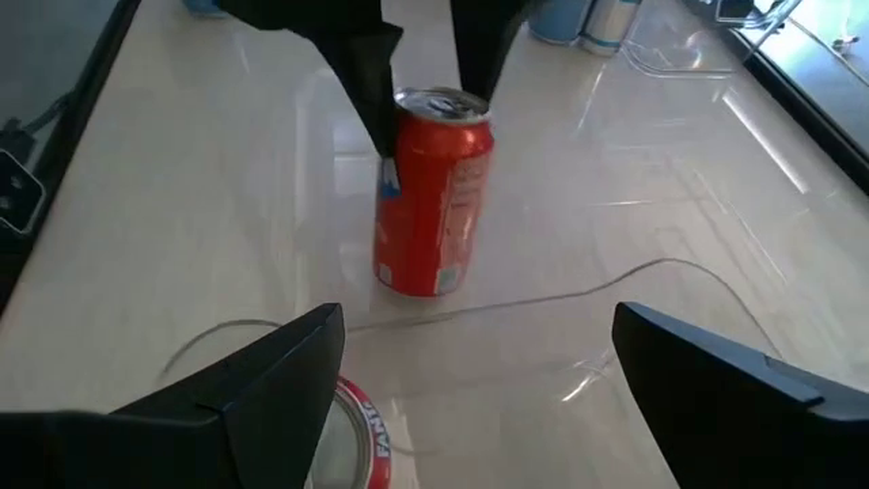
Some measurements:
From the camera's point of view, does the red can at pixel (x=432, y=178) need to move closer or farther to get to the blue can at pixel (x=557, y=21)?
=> Farther.
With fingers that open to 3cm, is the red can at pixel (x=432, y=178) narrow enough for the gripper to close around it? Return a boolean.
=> False
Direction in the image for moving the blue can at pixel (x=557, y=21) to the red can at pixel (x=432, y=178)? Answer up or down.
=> Down.
